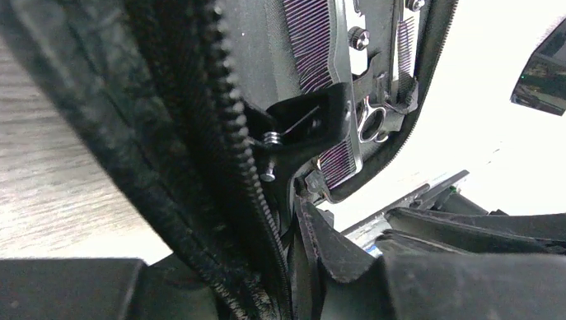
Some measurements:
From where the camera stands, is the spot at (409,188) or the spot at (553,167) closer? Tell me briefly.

The spot at (409,188) is closest.

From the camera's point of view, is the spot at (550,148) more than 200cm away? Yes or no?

no

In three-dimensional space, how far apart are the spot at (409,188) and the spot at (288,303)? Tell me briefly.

It comes to 32.5cm.

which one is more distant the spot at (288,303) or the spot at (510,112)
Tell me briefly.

the spot at (510,112)

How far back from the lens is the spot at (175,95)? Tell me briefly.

Approximately 5.9cm.

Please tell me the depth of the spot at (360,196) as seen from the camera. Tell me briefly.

The depth is 29.7cm.

